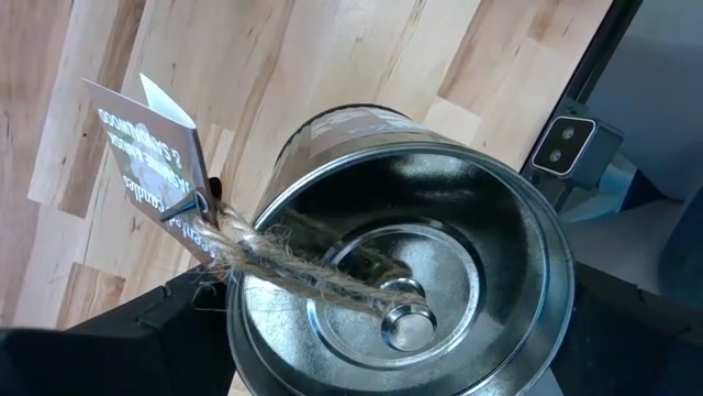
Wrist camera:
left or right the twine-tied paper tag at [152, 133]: Left.
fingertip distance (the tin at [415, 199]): 0.037m.
